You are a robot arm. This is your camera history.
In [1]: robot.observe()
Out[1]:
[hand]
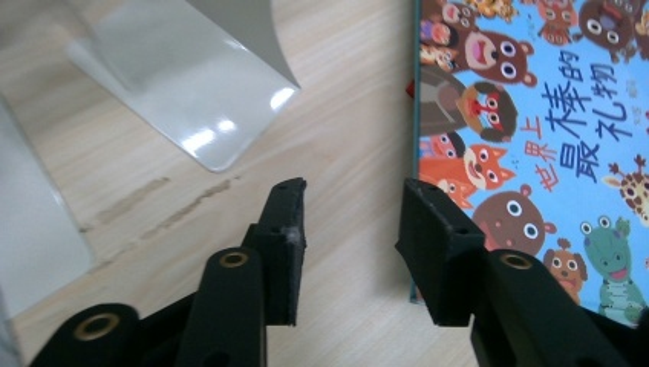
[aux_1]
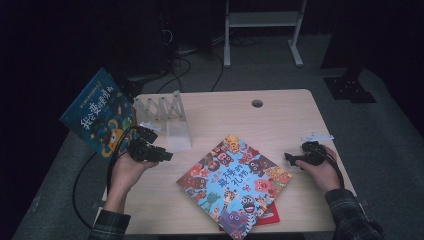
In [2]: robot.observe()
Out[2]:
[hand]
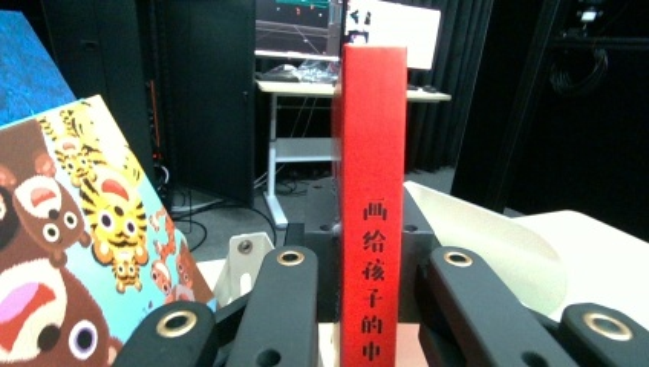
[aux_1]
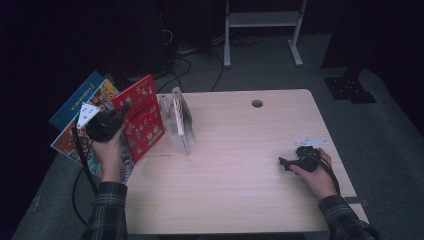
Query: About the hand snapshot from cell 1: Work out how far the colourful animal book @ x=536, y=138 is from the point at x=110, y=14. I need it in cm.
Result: Roughly 30.1 cm
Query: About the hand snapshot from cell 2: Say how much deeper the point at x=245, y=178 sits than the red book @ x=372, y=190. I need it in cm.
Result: Roughly 166.3 cm
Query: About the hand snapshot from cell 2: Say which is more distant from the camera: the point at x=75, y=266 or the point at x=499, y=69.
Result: The point at x=499, y=69
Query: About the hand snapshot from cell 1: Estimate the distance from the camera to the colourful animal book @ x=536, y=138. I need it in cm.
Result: Roughly 21.4 cm
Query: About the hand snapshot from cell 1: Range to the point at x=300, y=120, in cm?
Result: Roughly 23.1 cm
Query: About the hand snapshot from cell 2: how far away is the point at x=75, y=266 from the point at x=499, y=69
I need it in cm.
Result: Roughly 174.6 cm
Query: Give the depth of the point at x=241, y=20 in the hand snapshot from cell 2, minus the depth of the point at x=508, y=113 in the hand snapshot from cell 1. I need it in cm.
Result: 125.6 cm
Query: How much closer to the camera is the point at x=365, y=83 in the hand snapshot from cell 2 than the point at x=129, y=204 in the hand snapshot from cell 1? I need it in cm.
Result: 13.5 cm
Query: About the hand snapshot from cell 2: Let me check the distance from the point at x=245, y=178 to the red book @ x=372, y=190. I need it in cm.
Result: Roughly 171.5 cm
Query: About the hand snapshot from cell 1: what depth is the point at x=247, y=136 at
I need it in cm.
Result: Roughly 22.1 cm
